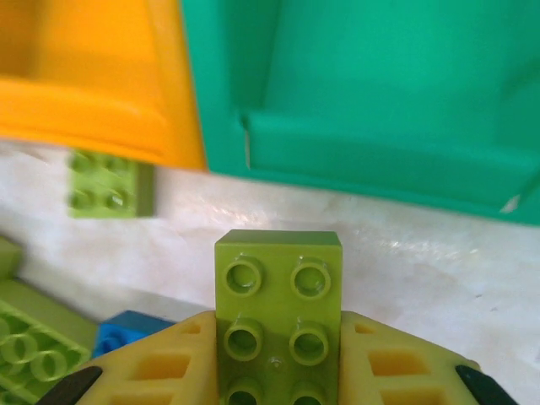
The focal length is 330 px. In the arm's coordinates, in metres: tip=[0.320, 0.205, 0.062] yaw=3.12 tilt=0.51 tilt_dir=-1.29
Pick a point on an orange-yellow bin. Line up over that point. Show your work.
Orange-yellow bin: at (76, 76)
Spot straight below the gripper: (272, 331)
Gap right in the image ≈ -0.105 m
Gap up in the image ≈ 0.102 m
Image right, in the arm's axes = (cos(yaw), sin(yaw)) = (cos(3.12), sin(3.12)) = (-1.000, 0.022)
Image up, in the arm's axes = (-sin(yaw), cos(yaw)) = (-0.022, -1.000)
Move = gap right × image right + gap up × image up = -0.105 × (-1.000, 0.022) + 0.102 × (-0.022, -1.000) = (0.103, -0.104) m
Target = tip + move = (0.320, 0.205) + (0.103, -0.104) = (0.423, 0.101) m
Length of the move = √(0.103² + (-0.104)²) = 0.146 m
Lined up before moving (within 0.02 m)? 0.146 ≥ 0.02, so no
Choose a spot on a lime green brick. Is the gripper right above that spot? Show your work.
Lime green brick: at (278, 314)
Spot straight below the gripper: (272, 331)
Gap right in the image ≈ 0.003 m
Gap up in the image ≈ 0.009 m
Image right, in the arm's axes = (cos(yaw), sin(yaw)) = (cos(3.12), sin(3.12)) = (-1.000, 0.022)
Image up, in the arm's axes = (-sin(yaw), cos(yaw)) = (-0.022, -1.000)
Move = gap right × image right + gap up × image up = 0.003 × (-1.000, 0.022) + 0.009 × (-0.022, -1.000) = (-0.003, -0.009) m
Target = tip + move = (0.320, 0.205) + (-0.003, -0.009) = (0.317, 0.196) m
Length of the move = √((-0.003)² + (-0.009)²) = 0.009 m
Lined up (within 0.02 m)? 0.009 < 0.02, so yes
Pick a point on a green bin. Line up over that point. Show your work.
Green bin: at (363, 110)
Spot straight below the gripper: (272, 331)
Gap right in the image ≈ 0.031 m
Gap up in the image ≈ 0.079 m
Image right, in the arm's axes = (cos(yaw), sin(yaw)) = (cos(3.12), sin(3.12)) = (-1.000, 0.022)
Image up, in the arm's axes = (-sin(yaw), cos(yaw)) = (-0.022, -1.000)
Move = gap right × image right + gap up × image up = 0.031 × (-1.000, 0.022) + 0.079 × (-0.022, -1.000) = (-0.033, -0.078) m
Target = tip + move = (0.320, 0.205) + (-0.033, -0.078) = (0.287, 0.127) m
Length of the move = √((-0.033)² + (-0.078)²) = 0.085 m
Lined up before moving (within 0.02 m)? 0.085 ≥ 0.02, so no
